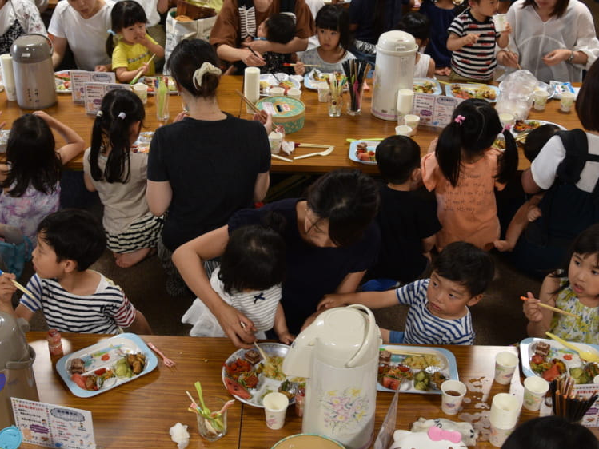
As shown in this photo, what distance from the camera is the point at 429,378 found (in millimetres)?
2189

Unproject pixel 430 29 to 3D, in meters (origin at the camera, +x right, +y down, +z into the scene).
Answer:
(0.76, -1.13, 4.59)

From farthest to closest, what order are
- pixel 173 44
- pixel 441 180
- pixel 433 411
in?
pixel 173 44, pixel 441 180, pixel 433 411

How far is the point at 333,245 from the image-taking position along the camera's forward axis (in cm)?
241

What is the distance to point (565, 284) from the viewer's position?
8.94ft

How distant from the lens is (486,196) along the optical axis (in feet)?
10.8

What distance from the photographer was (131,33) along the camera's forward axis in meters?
3.98

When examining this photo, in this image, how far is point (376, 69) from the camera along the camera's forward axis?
3.65 m

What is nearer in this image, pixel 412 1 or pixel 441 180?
pixel 441 180

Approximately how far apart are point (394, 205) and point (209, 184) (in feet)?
2.48

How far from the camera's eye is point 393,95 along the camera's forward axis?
12.1ft

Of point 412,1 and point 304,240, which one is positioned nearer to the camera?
point 304,240

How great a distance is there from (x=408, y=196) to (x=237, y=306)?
1.02 m

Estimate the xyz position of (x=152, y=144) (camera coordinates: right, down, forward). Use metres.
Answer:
(-0.53, -0.29, 2.80)

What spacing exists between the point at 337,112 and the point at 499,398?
202cm

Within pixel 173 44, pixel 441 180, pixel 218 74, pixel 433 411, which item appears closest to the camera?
pixel 433 411

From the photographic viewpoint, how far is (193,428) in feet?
6.62

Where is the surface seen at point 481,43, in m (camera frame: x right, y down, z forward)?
(0.95, -0.95, 4.17)

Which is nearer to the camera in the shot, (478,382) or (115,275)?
(478,382)

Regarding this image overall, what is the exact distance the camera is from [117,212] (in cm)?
336

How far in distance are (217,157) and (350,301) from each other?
0.71 metres

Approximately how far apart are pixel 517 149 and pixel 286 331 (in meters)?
1.56

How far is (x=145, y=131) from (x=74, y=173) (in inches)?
24.1
